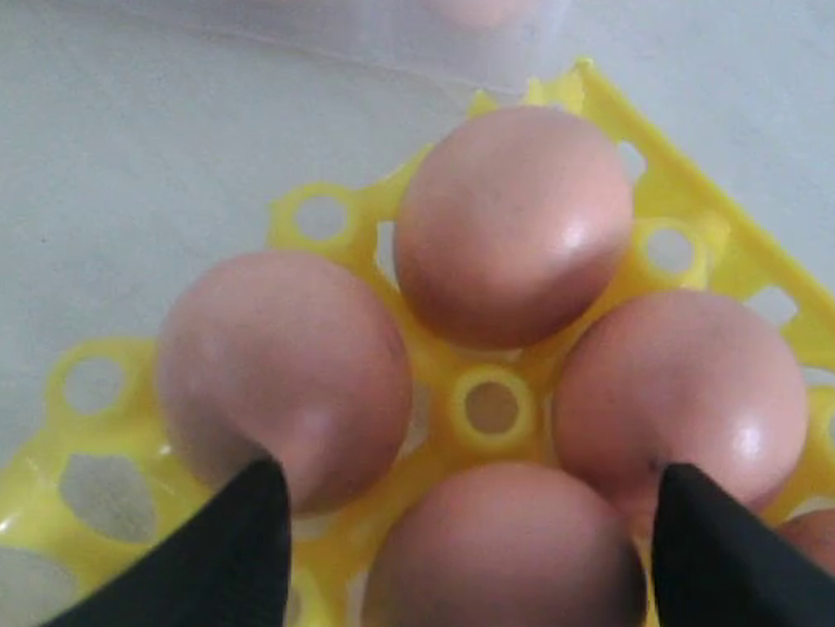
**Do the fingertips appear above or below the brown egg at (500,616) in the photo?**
above

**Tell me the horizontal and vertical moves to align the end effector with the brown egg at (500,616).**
right by 0.2 cm; down by 0.3 cm

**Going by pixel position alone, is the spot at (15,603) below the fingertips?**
yes

